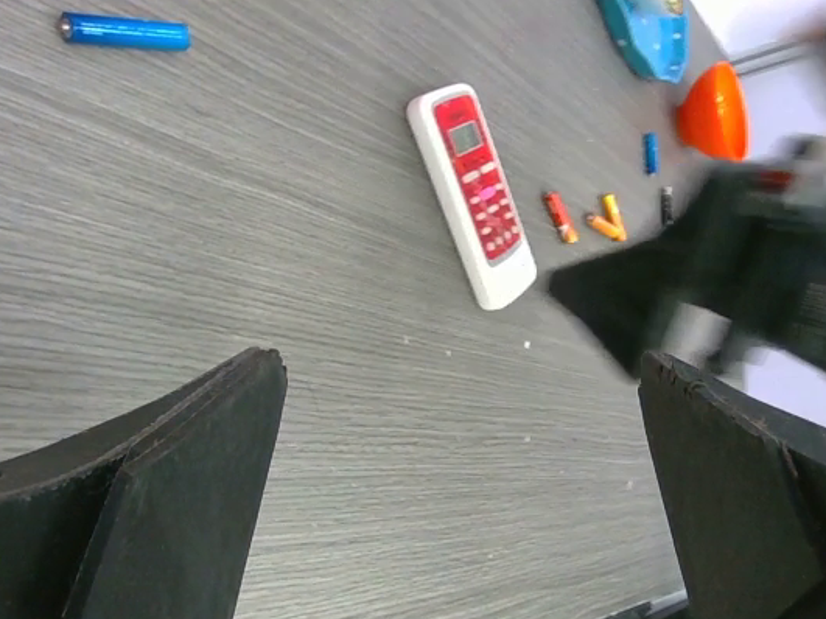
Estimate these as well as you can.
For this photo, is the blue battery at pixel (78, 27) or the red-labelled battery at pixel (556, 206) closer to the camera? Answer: Measured from the camera, the closer of the blue battery at pixel (78, 27) and the red-labelled battery at pixel (556, 206) is the blue battery.
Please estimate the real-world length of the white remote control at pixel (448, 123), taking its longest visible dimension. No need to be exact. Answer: At its longest, the white remote control at pixel (448, 123) measures roughly 132 mm.
